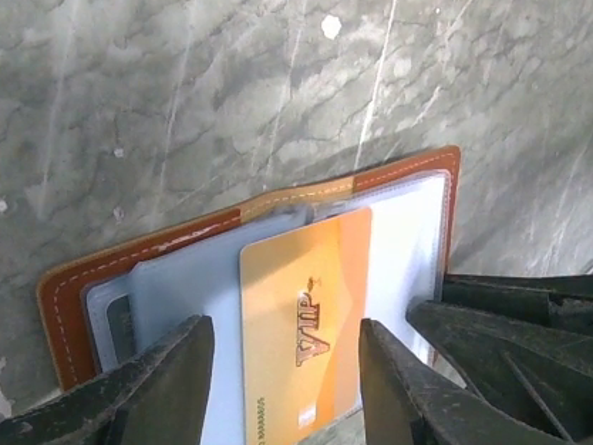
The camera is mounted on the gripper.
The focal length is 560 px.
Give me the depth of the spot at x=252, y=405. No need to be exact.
177 millimetres
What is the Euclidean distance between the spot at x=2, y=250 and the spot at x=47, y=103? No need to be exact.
33 millimetres
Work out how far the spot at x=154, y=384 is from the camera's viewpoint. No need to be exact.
98 millimetres
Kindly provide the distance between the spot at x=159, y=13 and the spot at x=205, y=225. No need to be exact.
54 millimetres
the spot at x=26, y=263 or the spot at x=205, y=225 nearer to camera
the spot at x=26, y=263
